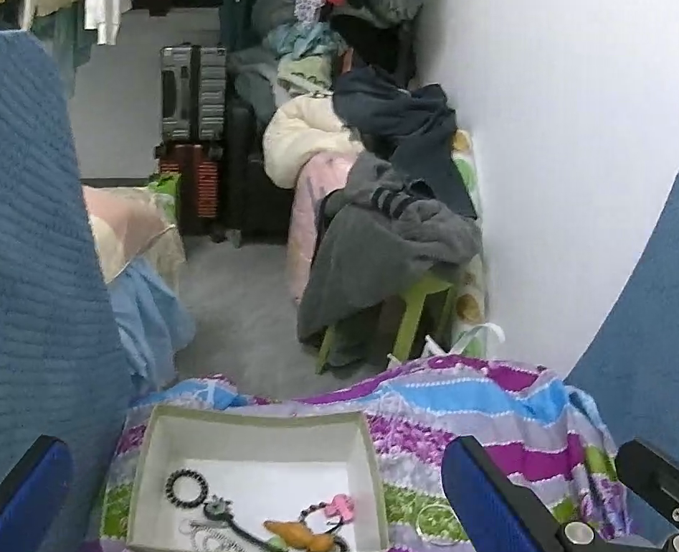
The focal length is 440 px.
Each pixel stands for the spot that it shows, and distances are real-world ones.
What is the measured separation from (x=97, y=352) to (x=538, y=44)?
1114mm

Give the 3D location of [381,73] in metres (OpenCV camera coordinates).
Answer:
(0.152, -0.627, 1.278)

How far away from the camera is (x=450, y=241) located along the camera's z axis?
3.166ft

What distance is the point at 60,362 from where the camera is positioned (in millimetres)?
352

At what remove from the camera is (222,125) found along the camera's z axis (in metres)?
1.664

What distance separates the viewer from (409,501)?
1.677 feet

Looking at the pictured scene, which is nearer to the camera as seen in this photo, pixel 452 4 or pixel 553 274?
pixel 553 274

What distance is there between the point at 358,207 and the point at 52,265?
812 millimetres

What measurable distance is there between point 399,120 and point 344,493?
1.064 metres

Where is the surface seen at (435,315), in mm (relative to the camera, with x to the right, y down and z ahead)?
(276, 108, 1240)

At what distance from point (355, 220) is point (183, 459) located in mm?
717

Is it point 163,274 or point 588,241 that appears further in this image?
point 163,274

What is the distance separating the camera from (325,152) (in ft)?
4.326

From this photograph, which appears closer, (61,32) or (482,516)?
(482,516)

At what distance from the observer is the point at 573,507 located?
0.521 metres

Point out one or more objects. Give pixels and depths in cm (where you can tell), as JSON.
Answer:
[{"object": "silver chain", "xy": [206, 538]}, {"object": "white open box", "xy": [152, 517], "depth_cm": 40.3}, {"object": "black bead bracelet", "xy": [184, 486]}, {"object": "orange charm", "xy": [299, 535], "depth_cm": 43.0}, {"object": "thin silver bangle", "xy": [435, 522]}]

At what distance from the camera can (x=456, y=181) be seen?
48.19 inches

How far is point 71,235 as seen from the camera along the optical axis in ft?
1.262
